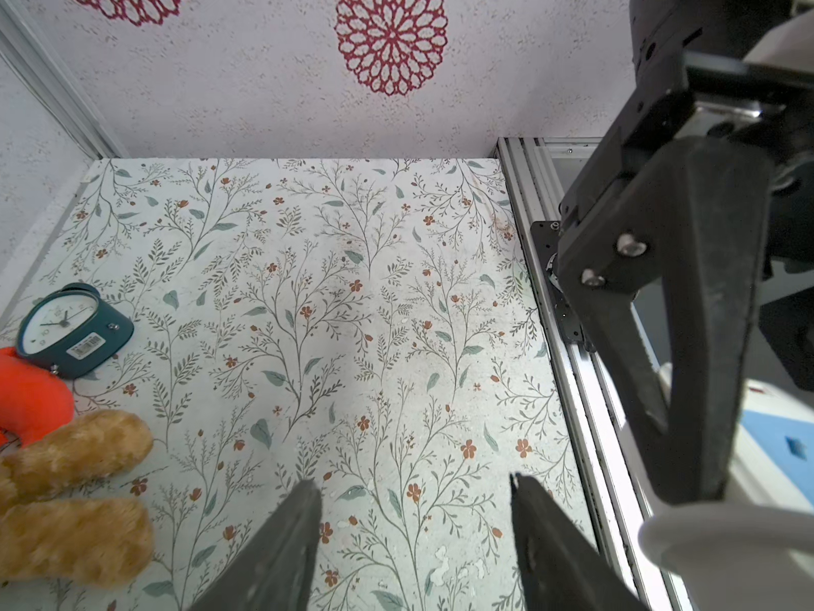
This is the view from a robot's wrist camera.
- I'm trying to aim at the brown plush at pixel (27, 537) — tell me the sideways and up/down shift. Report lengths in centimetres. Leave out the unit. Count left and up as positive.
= (+31.3, -18.9)
